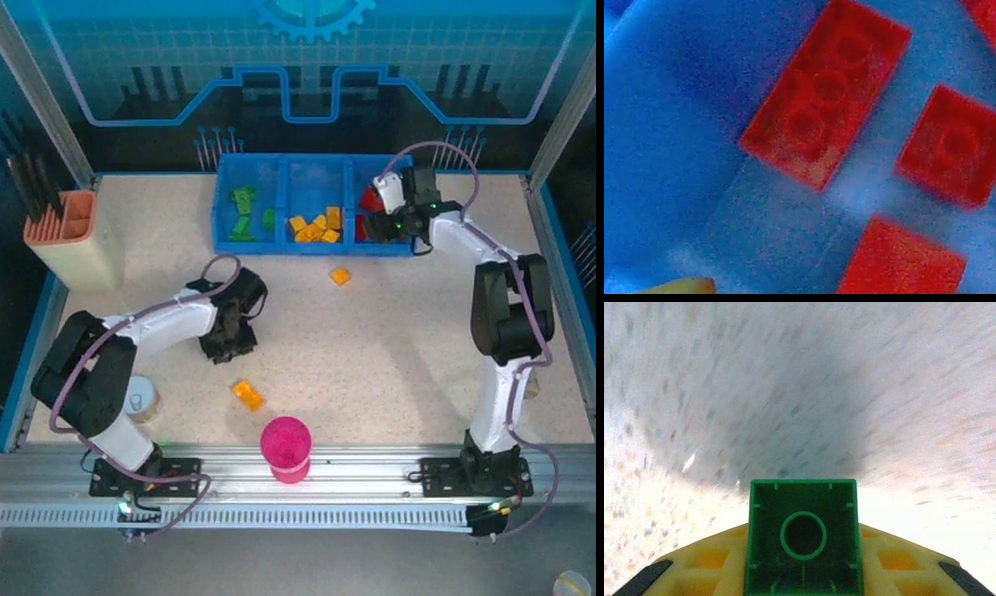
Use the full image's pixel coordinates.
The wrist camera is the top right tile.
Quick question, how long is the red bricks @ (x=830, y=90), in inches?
The true length of the red bricks @ (x=830, y=90), not its pixel size, is 2.5in.
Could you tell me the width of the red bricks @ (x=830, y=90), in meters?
The span of the red bricks @ (x=830, y=90) from edge to edge is 0.032m.
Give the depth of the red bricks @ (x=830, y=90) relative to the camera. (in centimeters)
The z-distance from the camera to the red bricks @ (x=830, y=90) is 17.8cm.
